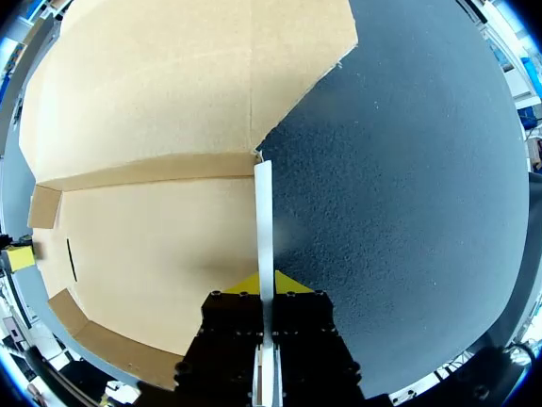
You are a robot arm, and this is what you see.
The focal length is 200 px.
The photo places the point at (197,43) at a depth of 10.2 cm.
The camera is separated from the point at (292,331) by 6.0 cm.
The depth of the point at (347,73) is 10.2 cm.
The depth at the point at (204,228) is 10.8 cm.
